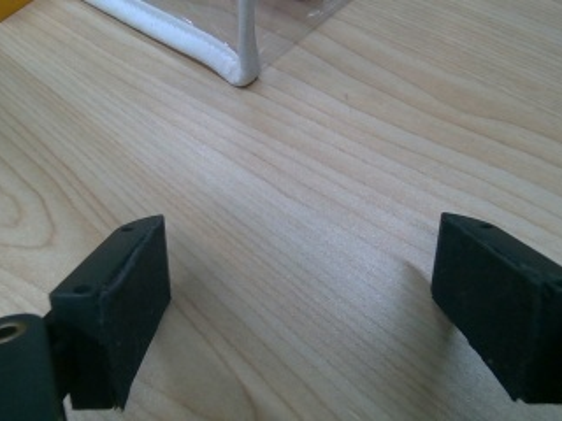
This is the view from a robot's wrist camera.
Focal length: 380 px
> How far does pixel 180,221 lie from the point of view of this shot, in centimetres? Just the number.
11.4
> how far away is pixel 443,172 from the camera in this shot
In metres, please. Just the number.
0.126
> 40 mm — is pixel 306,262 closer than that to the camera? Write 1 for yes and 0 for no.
0
